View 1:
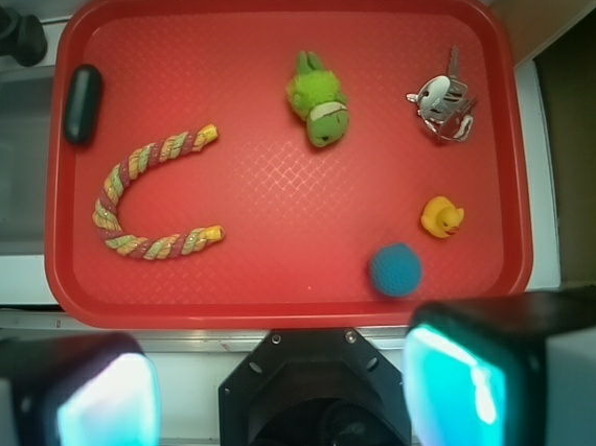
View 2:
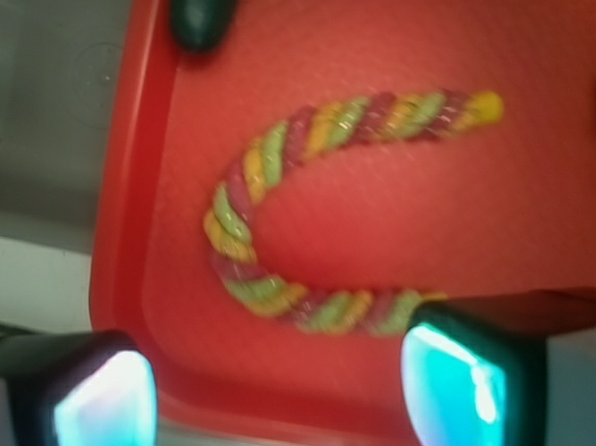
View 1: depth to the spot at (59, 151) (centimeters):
27.7
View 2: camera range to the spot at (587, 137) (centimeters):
15.4
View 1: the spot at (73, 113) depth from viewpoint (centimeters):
27.4
